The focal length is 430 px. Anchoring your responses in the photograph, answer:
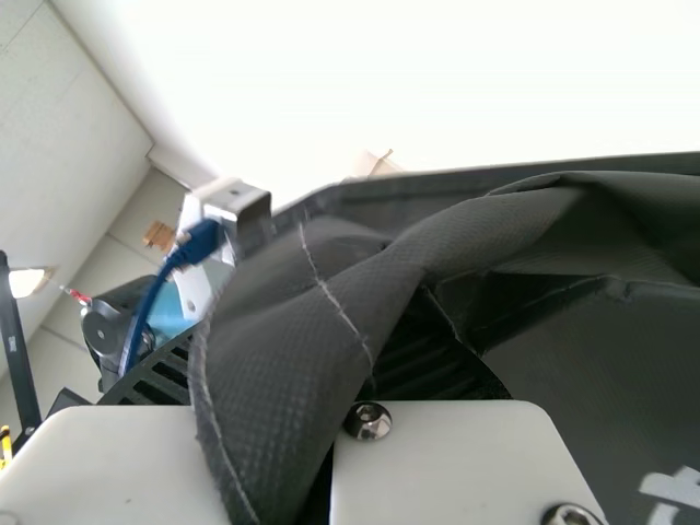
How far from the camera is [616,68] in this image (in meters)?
0.50

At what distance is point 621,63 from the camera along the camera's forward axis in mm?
489

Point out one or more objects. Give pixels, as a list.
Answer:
- bag (318, 329)

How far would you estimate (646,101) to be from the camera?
0.50 meters

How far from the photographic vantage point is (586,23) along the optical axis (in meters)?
0.48

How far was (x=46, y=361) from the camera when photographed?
357.5cm

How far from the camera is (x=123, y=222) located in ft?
10.87

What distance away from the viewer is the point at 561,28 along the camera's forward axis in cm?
50.5
